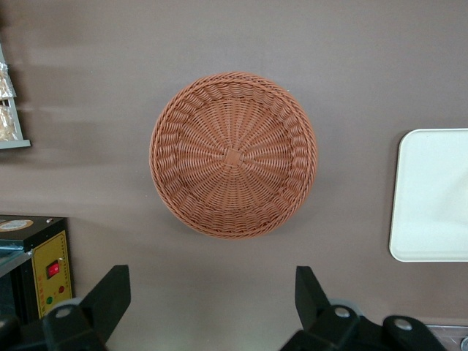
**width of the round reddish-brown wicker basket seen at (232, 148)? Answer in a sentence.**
The width across the round reddish-brown wicker basket seen at (232, 148) works out to 11.3 in.

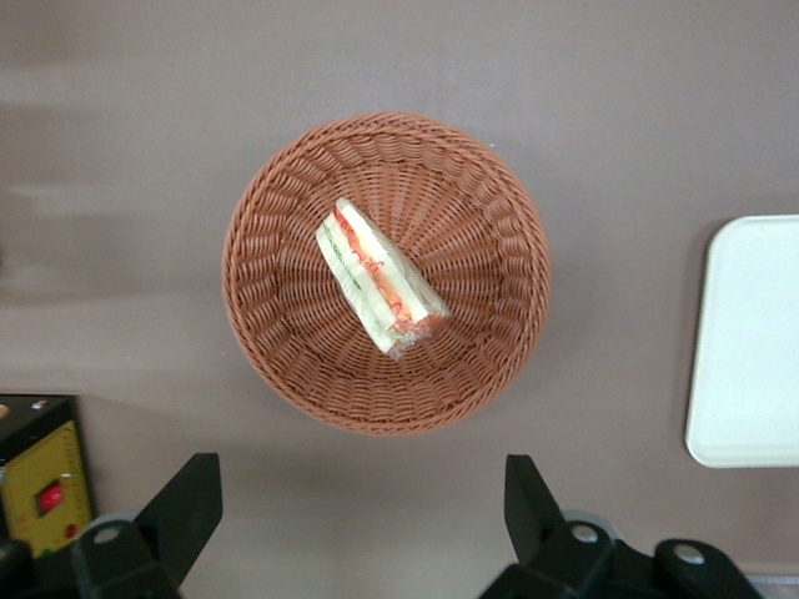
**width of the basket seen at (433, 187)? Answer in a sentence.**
The width across the basket seen at (433, 187) works out to 11.3 in.

